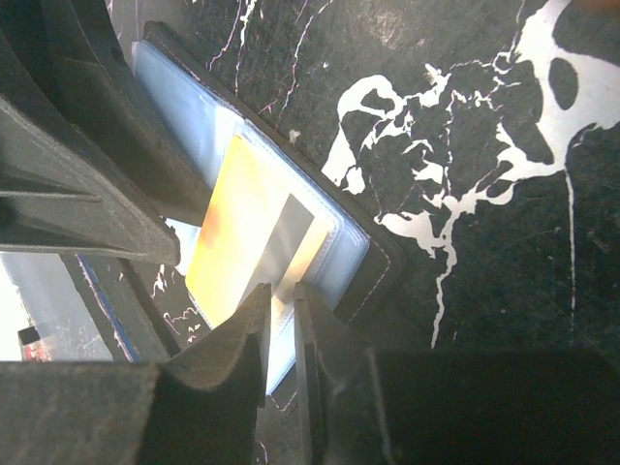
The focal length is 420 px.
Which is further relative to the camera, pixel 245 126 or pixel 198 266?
pixel 198 266

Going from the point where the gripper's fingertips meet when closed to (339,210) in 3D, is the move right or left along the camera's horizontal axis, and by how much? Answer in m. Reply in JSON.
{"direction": "right", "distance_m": 0.019}

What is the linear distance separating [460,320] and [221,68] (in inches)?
4.91

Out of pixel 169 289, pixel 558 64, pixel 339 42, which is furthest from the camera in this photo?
pixel 169 289

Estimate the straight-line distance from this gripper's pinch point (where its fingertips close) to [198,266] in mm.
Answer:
61

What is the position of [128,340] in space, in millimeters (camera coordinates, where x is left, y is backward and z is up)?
(156, -349, -92)

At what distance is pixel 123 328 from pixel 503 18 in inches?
13.83

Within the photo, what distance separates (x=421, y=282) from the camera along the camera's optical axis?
0.124m

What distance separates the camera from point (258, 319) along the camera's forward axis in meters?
0.105

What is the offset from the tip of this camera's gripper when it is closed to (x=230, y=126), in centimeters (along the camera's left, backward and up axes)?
(2.0, -1.0, 6.1)

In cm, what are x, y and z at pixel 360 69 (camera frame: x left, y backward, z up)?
(-1.4, -12.0, 4.6)

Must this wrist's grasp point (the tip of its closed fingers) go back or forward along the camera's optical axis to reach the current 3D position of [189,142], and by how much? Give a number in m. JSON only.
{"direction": "forward", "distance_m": 0.028}

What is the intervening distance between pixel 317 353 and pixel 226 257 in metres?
0.101

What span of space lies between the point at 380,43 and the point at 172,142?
0.326 ft

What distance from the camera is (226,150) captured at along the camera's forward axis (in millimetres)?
162

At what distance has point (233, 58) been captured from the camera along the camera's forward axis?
0.156 metres

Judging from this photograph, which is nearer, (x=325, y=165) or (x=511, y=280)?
(x=511, y=280)

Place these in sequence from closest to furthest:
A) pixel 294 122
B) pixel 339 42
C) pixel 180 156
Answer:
pixel 339 42 < pixel 294 122 < pixel 180 156

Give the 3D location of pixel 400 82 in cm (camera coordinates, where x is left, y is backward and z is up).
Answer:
(-2.4, -11.2, 3.9)

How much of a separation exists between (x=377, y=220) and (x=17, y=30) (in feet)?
0.467

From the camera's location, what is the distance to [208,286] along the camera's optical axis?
0.191 metres

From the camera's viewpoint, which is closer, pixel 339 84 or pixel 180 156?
pixel 339 84

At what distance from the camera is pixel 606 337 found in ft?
0.310

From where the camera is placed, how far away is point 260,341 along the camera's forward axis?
9.8 centimetres

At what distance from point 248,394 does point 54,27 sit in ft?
0.515

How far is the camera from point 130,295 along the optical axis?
320mm

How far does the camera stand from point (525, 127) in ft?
0.311
